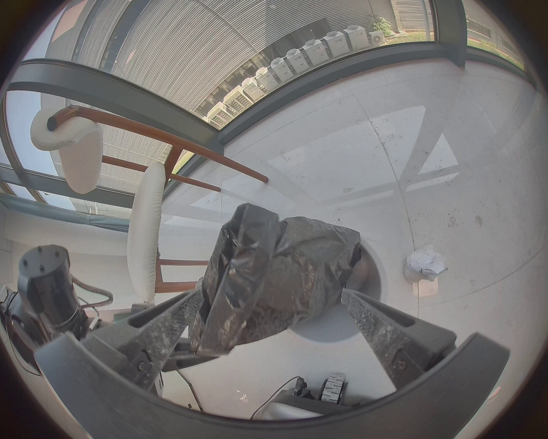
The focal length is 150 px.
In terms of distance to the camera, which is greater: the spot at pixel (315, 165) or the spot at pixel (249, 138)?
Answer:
the spot at pixel (249, 138)
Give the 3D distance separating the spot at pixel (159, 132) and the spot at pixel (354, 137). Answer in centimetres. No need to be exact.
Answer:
59 centimetres
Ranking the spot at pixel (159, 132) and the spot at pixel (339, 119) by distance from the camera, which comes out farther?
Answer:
the spot at pixel (339, 119)
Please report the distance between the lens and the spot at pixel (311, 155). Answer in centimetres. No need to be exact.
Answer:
51 centimetres
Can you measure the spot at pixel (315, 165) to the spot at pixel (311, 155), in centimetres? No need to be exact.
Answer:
5 centimetres
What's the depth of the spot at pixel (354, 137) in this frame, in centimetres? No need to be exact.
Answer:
42 centimetres
